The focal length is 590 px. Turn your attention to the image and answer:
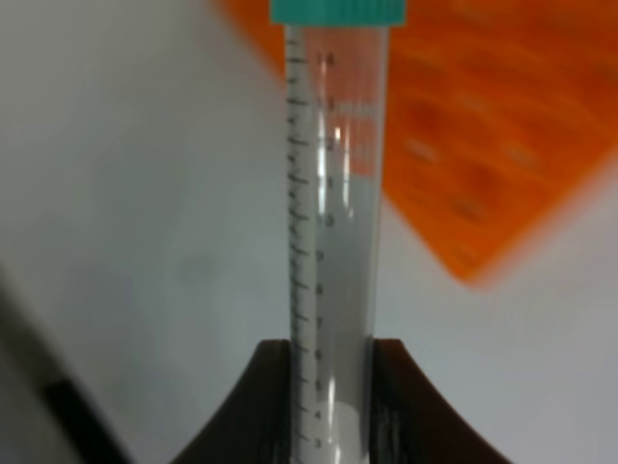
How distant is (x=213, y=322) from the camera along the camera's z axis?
1.062 feet

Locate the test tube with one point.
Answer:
(330, 193)

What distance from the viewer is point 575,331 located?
30.8 cm

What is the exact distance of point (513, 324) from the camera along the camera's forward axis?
12.25 inches

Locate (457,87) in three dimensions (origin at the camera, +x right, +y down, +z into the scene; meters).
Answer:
(0.066, -0.065, 0.266)

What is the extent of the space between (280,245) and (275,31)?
11.0cm

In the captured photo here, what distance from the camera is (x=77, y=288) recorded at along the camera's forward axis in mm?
328

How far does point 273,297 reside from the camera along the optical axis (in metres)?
0.322

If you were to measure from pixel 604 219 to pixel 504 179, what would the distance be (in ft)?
0.269

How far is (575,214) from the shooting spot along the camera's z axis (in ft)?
1.025

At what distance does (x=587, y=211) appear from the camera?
0.312 m

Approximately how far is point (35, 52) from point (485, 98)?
24.0 centimetres

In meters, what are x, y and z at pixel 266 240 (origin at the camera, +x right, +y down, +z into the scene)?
(-0.025, 0.004, 0.322)

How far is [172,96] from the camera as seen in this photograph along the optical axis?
1.065 feet

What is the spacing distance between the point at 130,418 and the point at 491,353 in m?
0.198
